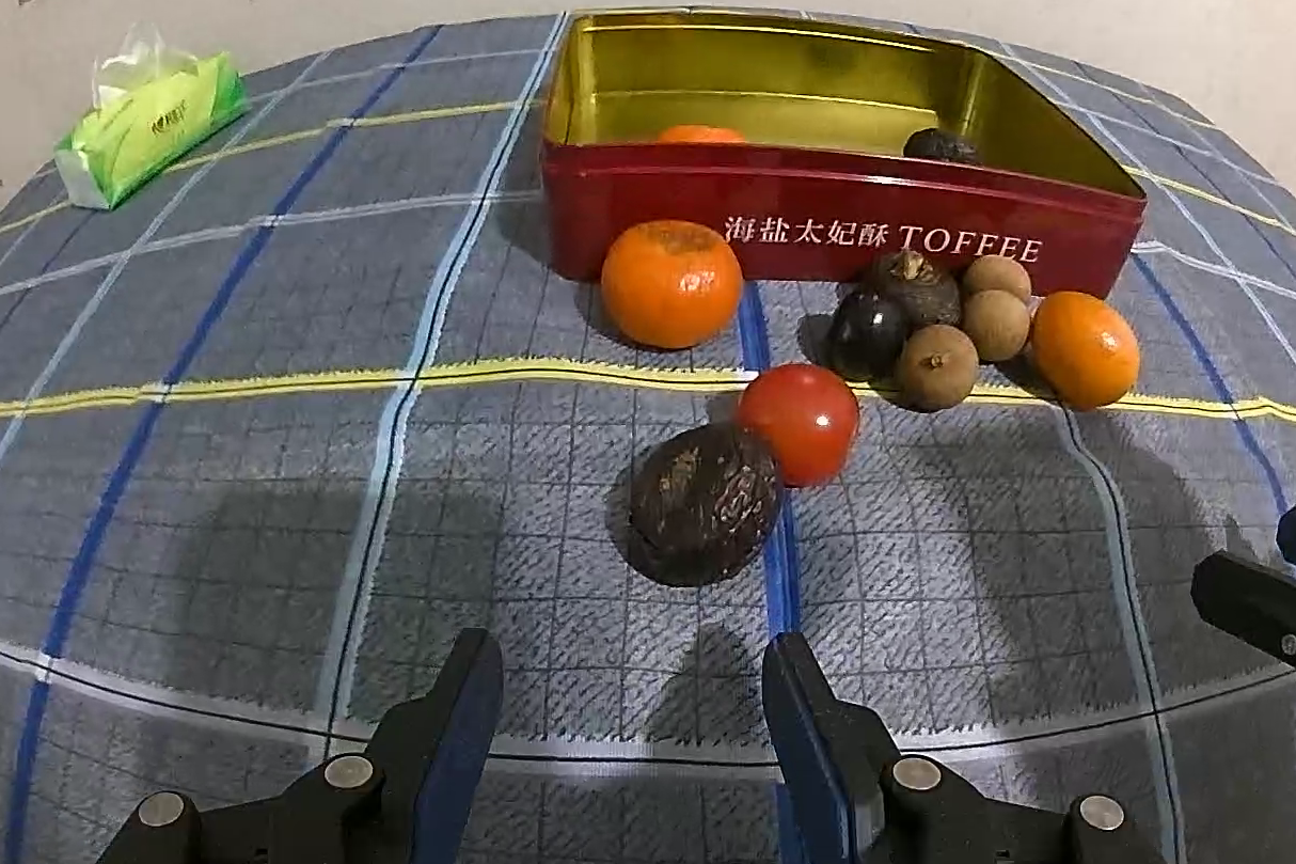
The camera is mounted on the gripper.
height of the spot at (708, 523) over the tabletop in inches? About 0.8 inches.
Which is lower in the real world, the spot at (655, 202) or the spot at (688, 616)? The spot at (688, 616).
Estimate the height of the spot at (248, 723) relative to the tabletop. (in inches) About 0.0 inches.
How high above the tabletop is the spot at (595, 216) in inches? About 1.0 inches.
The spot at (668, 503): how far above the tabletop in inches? About 0.8 inches.
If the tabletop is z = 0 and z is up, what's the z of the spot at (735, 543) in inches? About 0.7 inches.
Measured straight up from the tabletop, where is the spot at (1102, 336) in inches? About 1.1 inches.
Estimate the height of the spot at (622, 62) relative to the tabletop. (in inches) About 0.9 inches.
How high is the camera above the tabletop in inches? About 5.4 inches.
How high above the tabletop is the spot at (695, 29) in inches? About 1.6 inches.
